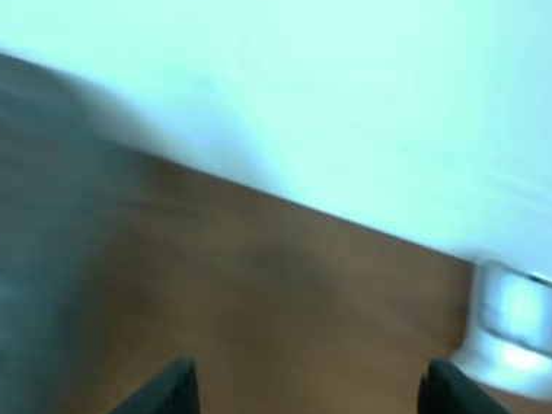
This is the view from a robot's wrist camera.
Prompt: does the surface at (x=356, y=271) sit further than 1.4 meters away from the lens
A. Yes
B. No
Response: B. No

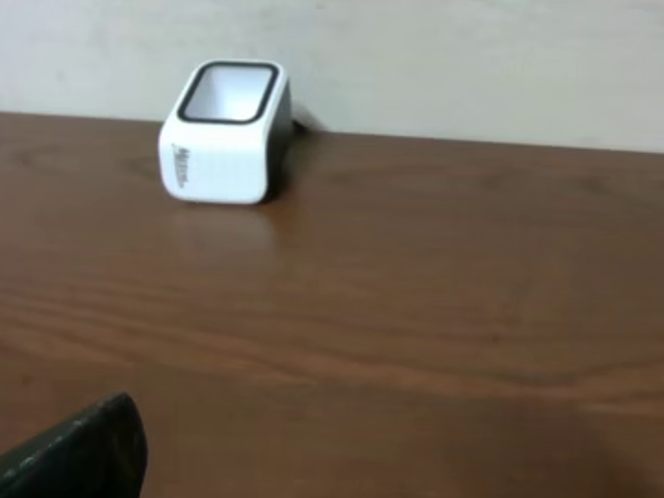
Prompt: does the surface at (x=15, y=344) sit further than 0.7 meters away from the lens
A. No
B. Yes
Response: A. No

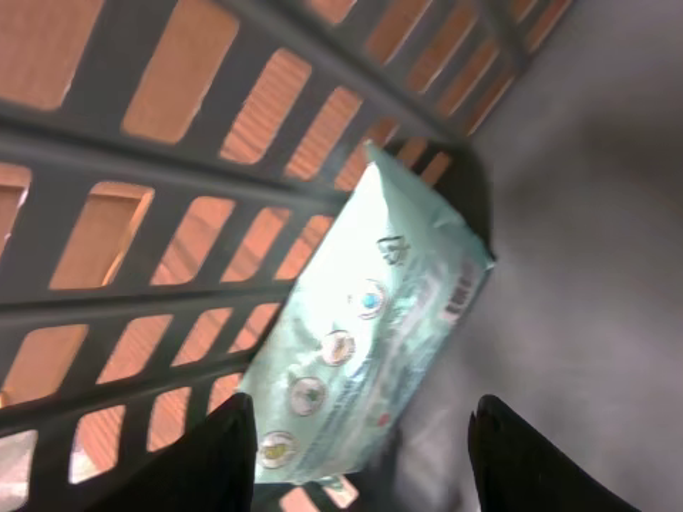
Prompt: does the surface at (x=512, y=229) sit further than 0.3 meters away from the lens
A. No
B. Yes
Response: A. No

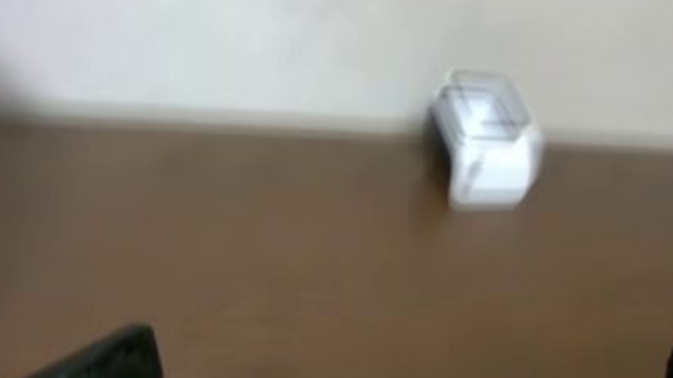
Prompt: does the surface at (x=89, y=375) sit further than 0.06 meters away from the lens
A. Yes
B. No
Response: A. Yes

